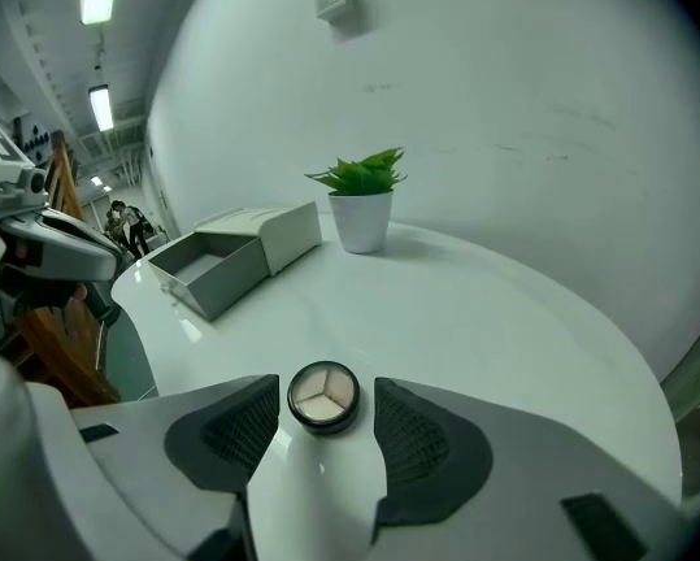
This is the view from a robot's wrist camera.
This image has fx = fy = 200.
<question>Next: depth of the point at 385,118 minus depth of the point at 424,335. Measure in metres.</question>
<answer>0.180 m</answer>
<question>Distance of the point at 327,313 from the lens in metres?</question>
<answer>0.213 m</answer>
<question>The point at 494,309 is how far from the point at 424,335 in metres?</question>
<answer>0.098 m</answer>
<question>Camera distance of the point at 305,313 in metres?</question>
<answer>0.215 m</answer>
